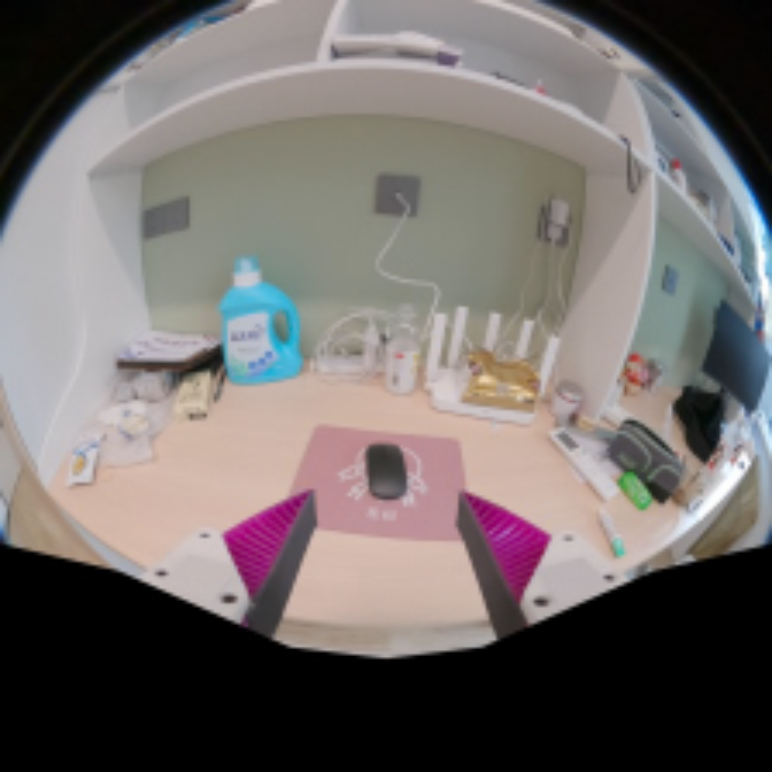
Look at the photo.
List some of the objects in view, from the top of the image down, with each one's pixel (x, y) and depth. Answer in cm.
- clear plastic bottle: [401, 346], 58.4 cm
- blue detergent bottle: [253, 353], 60.0 cm
- gold foil package: [494, 384], 56.4 cm
- white wifi router: [446, 384], 62.7 cm
- clear plastic bag: [153, 387], 51.6 cm
- small glass jar: [566, 398], 57.4 cm
- white remote control: [563, 439], 51.7 cm
- pink mouse pad: [332, 463], 46.6 cm
- black computer mouse: [384, 463], 45.0 cm

